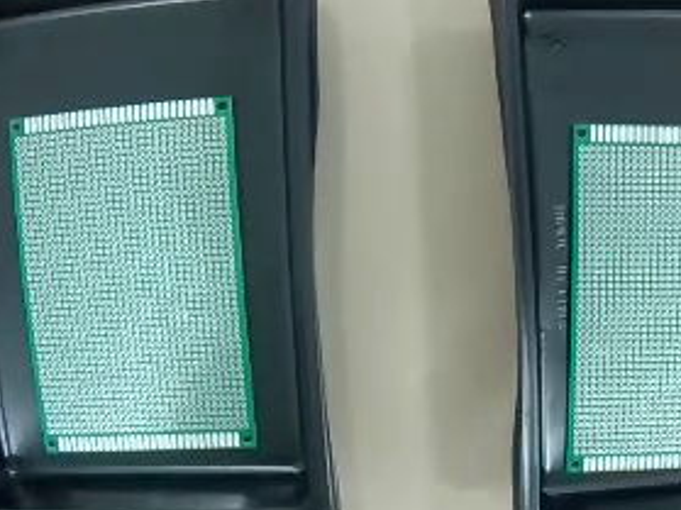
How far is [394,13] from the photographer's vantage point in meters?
0.280

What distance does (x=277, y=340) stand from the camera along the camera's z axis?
0.960 feet

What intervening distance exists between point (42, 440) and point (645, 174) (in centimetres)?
23.1

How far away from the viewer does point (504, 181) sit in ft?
0.932

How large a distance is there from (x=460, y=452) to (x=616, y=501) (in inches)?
2.26

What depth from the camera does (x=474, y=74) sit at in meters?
0.280

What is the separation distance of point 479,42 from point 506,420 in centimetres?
12.8

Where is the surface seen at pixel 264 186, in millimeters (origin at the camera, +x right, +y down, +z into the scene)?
(-25, -23, 287)

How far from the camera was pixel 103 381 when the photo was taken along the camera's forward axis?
0.300 meters

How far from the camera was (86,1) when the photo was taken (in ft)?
0.915

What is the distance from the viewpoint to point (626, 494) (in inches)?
11.28

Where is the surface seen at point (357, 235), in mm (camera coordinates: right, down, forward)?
(6, -7, 290)

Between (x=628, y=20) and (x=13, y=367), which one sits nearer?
(x=628, y=20)

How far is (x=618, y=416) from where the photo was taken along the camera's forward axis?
0.949ft

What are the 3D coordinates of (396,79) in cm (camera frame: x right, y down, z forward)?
(1.8, -5.8, 28.3)

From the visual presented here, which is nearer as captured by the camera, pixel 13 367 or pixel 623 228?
pixel 623 228

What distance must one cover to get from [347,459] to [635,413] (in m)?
0.102

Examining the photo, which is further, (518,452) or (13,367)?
(13,367)

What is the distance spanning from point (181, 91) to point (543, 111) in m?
0.118

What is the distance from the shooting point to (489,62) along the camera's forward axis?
0.918 feet

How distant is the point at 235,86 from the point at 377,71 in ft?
0.151
